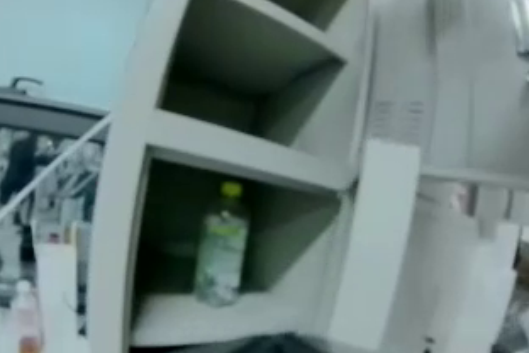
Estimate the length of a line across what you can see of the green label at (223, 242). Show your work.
Real span ≈ 7.3 cm
Endpoints: (198, 239), (247, 246)
Span in pixels = √((247 - 198)² + (246 - 239)²) = 49 px
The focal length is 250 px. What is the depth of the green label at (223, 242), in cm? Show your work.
Distance from the camera = focal length · real span / span in pixels = 250 · 7.3 / 49 = 37.2 cm
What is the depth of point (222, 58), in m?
0.451
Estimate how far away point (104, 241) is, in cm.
18.9
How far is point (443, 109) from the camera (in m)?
0.267
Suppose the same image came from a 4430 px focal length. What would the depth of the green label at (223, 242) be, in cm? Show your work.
Distance from the camera = focal length · real span / span in pixels = 4430 · 7.3 / 49 = 660.0 cm
